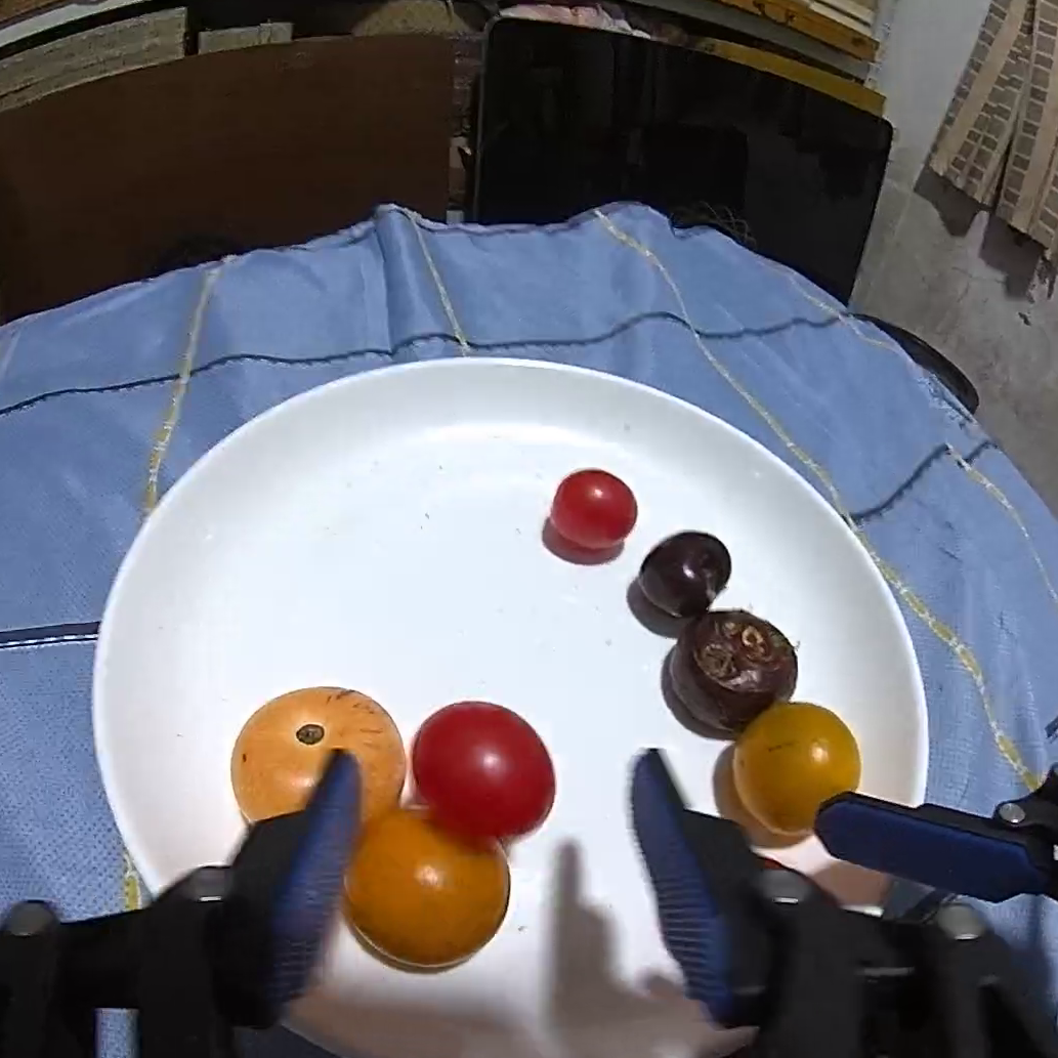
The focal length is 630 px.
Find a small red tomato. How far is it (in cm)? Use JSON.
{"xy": [592, 511], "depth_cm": 21.0}
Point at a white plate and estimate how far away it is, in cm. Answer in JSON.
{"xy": [400, 509], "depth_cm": 23.2}
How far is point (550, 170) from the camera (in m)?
0.913
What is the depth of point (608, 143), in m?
0.888
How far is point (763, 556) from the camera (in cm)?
23.1
